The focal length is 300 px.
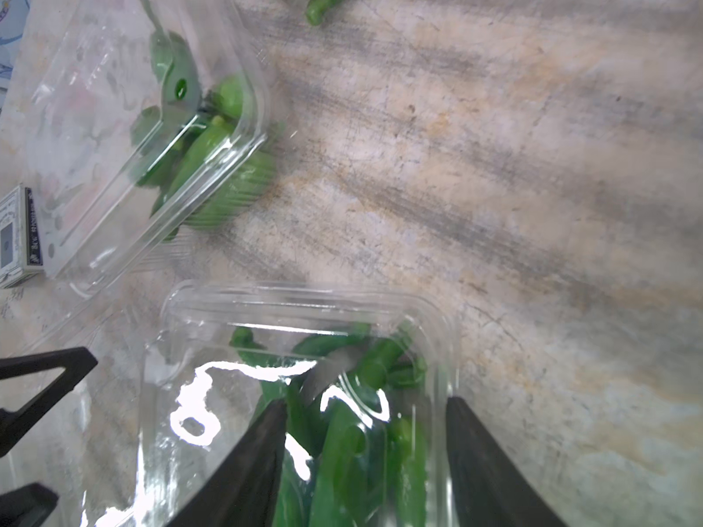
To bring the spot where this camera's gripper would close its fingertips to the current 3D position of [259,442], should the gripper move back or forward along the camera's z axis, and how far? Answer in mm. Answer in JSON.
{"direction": "back", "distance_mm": 20}

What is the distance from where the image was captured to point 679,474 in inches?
4.30

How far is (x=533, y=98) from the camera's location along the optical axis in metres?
0.134

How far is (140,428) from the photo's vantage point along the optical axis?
0.243m

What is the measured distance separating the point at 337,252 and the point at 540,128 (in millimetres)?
118

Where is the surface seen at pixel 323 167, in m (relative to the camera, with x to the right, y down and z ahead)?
(-0.017, -0.055, 0.181)

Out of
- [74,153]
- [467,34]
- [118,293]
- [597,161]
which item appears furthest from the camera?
[74,153]

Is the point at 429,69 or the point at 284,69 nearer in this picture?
the point at 429,69

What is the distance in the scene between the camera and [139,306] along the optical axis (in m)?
0.250

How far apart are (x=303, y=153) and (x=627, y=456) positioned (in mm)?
210

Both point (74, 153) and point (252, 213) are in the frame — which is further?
point (74, 153)

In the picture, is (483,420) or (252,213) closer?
(483,420)

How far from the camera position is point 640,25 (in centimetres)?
11.7

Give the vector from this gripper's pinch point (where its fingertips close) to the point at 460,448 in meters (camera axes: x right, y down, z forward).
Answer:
(0.026, 0.002, -0.013)

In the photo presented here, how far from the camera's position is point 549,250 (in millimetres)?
129

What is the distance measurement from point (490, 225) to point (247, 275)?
0.505ft

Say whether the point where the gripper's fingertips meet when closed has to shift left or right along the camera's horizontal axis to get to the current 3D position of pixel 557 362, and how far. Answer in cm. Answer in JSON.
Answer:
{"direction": "right", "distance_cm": 8.6}

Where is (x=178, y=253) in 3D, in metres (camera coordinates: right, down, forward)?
(-0.132, -0.008, 0.233)

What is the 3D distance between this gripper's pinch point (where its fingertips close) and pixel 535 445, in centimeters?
8.8

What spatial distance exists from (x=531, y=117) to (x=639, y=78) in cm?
4.1

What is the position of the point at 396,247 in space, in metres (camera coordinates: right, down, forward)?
(0.025, -0.009, 0.160)

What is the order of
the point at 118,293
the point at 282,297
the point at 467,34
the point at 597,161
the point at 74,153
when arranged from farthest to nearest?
1. the point at 74,153
2. the point at 118,293
3. the point at 282,297
4. the point at 467,34
5. the point at 597,161

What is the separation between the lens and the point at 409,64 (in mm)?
160

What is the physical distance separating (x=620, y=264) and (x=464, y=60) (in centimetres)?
11.6

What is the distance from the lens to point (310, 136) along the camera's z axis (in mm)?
186

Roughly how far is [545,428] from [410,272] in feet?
0.287

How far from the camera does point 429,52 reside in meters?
0.155
